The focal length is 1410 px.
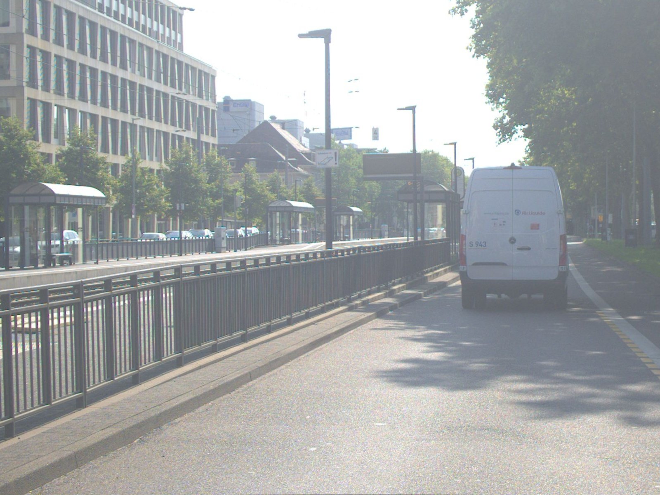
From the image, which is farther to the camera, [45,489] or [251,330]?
[251,330]

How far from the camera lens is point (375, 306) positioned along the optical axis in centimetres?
2474

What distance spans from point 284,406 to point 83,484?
12.4 ft

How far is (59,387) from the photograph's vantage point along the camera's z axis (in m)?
11.9

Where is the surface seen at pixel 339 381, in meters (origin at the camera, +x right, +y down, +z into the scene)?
(0.09, 1.29, 13.75)

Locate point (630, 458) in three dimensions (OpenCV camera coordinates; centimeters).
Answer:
(202, 141, 949)

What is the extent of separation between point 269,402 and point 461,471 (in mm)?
3438

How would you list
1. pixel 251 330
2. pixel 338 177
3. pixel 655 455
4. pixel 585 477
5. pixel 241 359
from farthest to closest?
pixel 338 177
pixel 251 330
pixel 241 359
pixel 655 455
pixel 585 477

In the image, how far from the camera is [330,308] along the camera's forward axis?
22.5m

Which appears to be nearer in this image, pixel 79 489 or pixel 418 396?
pixel 79 489

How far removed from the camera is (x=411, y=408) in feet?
38.7

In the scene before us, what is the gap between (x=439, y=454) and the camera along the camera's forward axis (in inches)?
376

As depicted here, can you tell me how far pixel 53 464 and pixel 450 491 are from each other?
2.32m

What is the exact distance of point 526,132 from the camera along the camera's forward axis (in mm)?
61167

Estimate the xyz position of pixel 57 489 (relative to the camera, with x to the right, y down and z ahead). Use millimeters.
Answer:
(-1542, 1363, 8036)

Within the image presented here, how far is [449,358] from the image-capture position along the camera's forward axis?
16.4 m

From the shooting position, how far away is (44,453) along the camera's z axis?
8.76 m

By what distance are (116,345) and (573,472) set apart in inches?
158

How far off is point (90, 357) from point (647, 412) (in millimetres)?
4624

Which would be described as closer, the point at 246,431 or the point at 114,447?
the point at 114,447

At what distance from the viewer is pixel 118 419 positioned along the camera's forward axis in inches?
399

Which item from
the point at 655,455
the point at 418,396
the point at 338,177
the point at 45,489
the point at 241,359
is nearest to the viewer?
the point at 45,489

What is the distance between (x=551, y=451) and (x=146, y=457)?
2.74m
